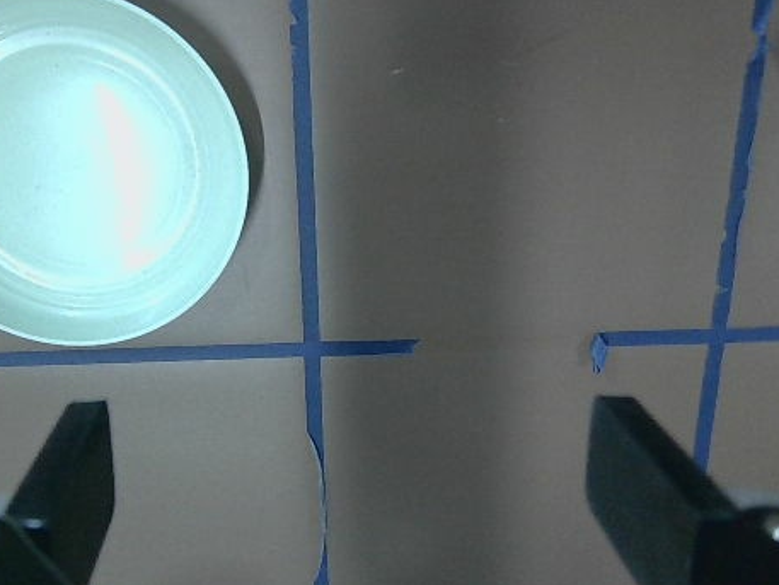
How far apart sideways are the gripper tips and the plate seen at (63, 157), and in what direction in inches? I'd say 5.7 inches left.
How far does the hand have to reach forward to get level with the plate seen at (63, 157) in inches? It's 11.3 inches.
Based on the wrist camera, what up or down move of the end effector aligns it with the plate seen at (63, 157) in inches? The plate seen at (63, 157) is 0.6 inches up.
